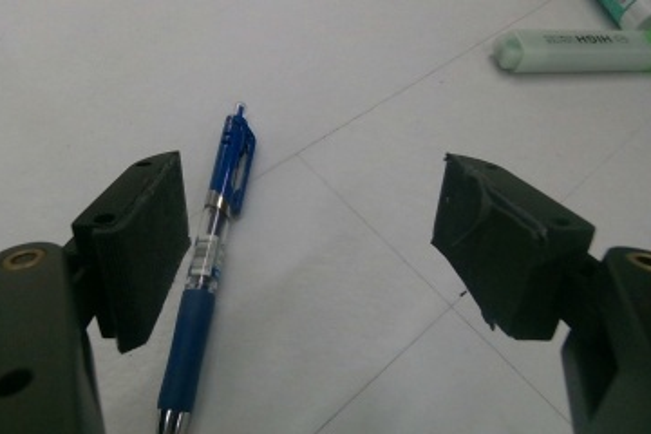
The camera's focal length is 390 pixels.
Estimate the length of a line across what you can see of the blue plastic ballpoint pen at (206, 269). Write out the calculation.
True size: about 1.0 cm
Edges: (191, 266), (219, 272)
Size in the image = sqrt((219 - 191)^2 + (272 - 266)^2) = 29 px
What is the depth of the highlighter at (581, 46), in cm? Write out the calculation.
True size: about 2.1 cm
Edges: (581, 31), (581, 71)
Size in the image = 71 - 31 = 40 px
Distance from the camera = focal length * true size / size in the image = 390 * 2.1 / 40 = 20.5 cm
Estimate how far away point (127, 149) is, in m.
0.182
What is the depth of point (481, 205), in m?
0.090
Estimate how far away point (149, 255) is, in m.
0.087
